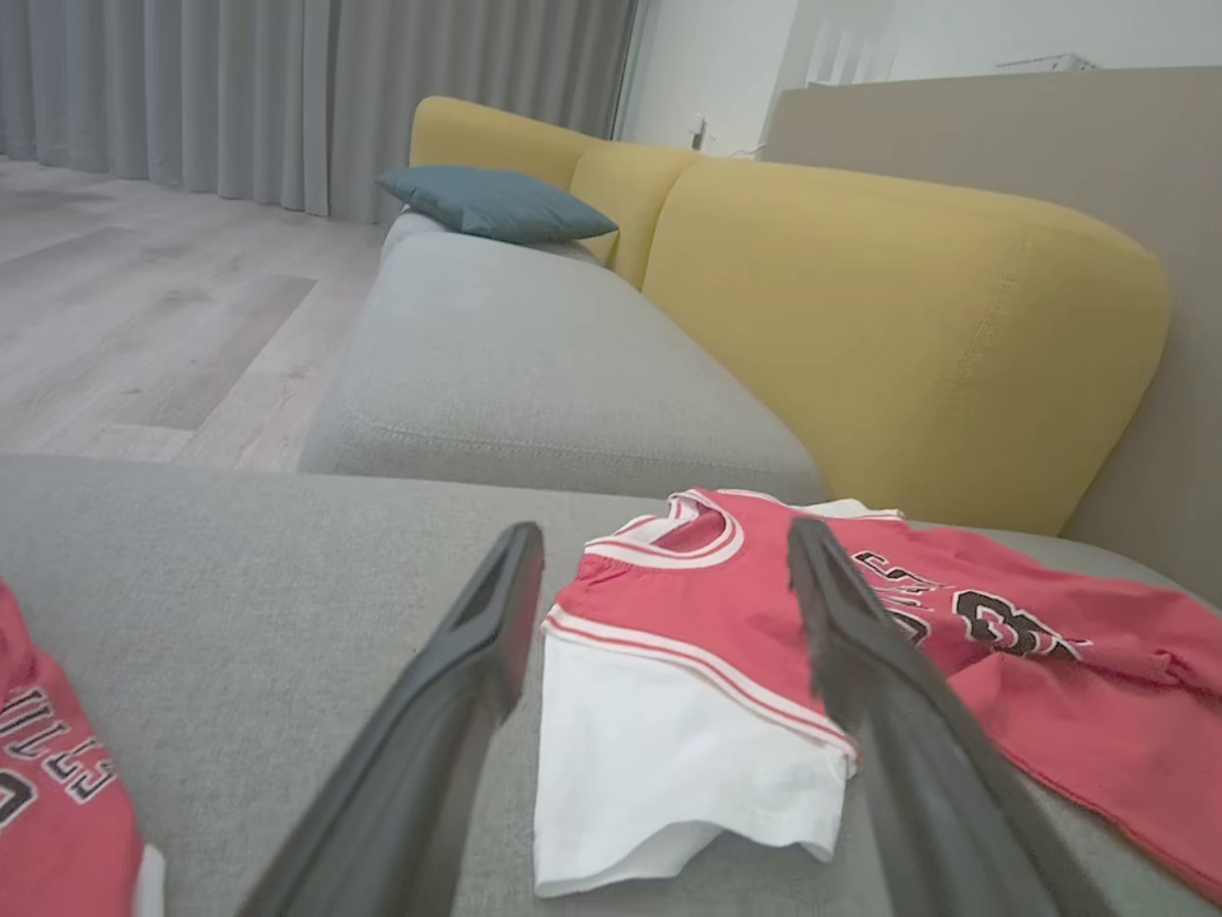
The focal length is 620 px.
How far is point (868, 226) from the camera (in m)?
0.80
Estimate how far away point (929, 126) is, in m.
1.15
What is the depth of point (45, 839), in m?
0.16
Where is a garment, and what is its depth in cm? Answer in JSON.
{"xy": [1099, 670], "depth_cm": 36.3}
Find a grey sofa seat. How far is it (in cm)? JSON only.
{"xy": [522, 380], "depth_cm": 66.5}
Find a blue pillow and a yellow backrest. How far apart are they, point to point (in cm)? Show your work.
Blue pillow: pixel (499, 205), depth ≈ 153.4 cm
Yellow backrest: pixel (934, 316), depth ≈ 67.0 cm
Difference across the image ≈ 86.5 cm
Depth difference = 153.4 − 67.0 = 86.4 cm
Straight-line distance = √(difference across the image² + depth difference²) = √(86.5² + 86.4²) = 122.3 cm
